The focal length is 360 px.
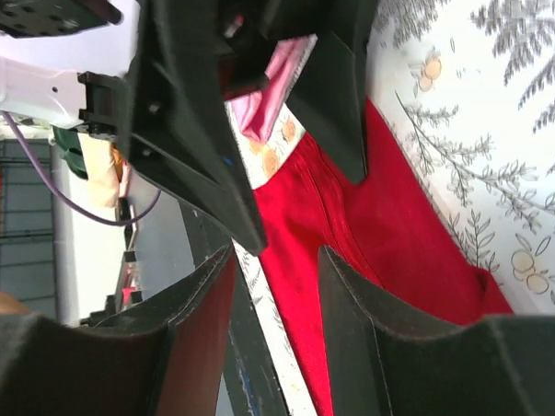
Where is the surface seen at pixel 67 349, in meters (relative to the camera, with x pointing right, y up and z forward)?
(-0.023, -0.016, 0.040)

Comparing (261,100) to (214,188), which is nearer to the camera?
(214,188)

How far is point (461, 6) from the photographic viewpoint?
0.572 feet

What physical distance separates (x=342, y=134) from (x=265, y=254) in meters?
0.148

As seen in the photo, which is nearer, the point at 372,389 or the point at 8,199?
the point at 372,389

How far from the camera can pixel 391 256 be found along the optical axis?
212 millimetres

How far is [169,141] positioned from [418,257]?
0.468 feet

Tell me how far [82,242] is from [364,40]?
2595 mm

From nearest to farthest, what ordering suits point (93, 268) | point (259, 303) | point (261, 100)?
point (261, 100) < point (259, 303) < point (93, 268)

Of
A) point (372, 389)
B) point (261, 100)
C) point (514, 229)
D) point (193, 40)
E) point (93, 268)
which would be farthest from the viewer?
point (93, 268)

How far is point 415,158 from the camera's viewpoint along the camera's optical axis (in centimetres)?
20.0

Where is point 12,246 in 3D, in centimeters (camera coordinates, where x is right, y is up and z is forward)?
(-162.1, -23.3, 219.5)

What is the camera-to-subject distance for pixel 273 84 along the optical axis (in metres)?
0.301

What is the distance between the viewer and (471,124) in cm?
17.2

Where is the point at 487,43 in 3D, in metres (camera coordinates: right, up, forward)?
(0.097, 0.076, 0.165)

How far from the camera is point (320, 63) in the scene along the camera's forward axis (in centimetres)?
21.4

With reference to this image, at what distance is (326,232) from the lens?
26.3 centimetres

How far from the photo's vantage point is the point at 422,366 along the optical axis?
0.160 feet

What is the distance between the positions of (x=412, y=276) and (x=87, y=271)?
2.500 meters

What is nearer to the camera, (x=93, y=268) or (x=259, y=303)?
(x=259, y=303)

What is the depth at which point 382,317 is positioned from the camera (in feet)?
0.250

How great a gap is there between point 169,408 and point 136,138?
0.126 m

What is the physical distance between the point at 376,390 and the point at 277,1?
16.7cm
